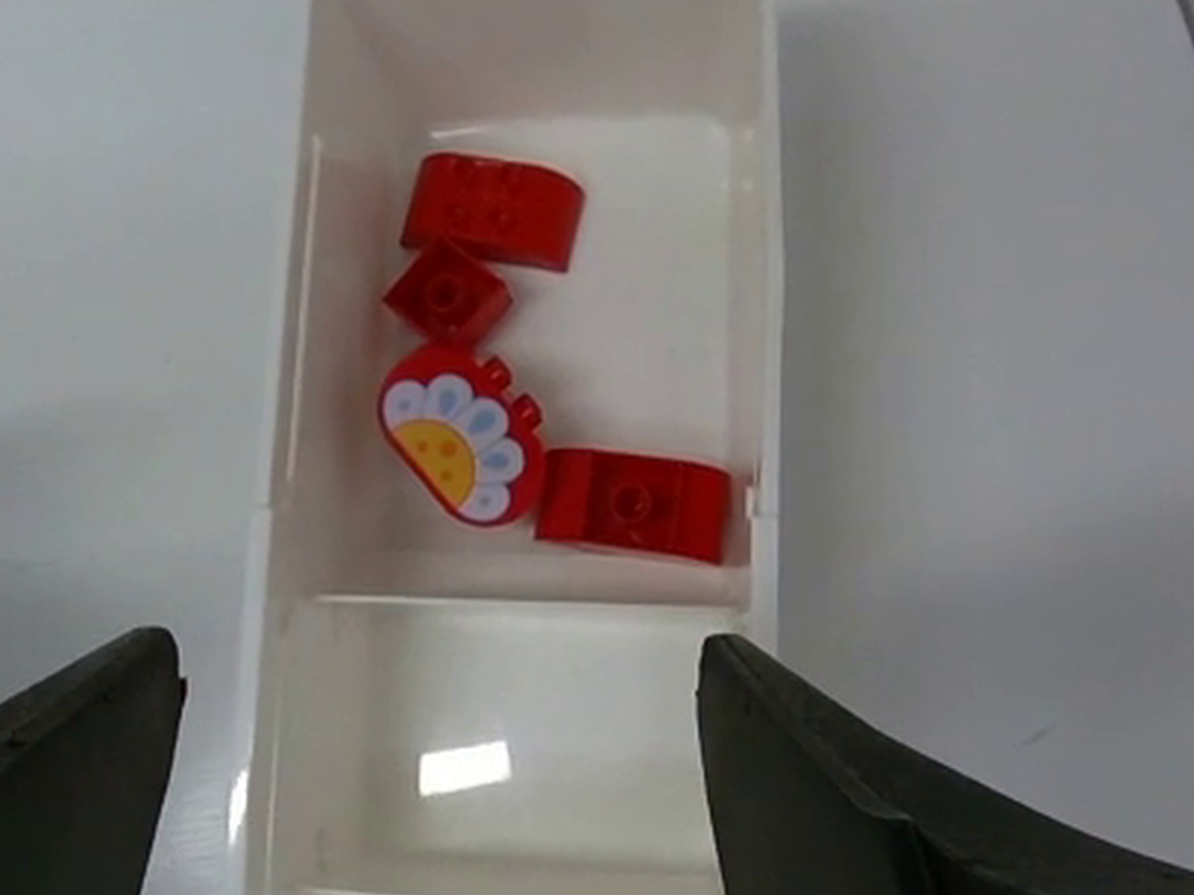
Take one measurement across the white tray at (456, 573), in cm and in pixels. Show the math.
True span ≈ 14.2 cm
Edge pixels: (257, 570), (776, 578)
Span in the image = √((776 - 257)² + (578 - 570)²) = 519 px
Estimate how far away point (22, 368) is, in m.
0.452
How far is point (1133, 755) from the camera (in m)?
0.361
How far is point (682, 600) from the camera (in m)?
0.390
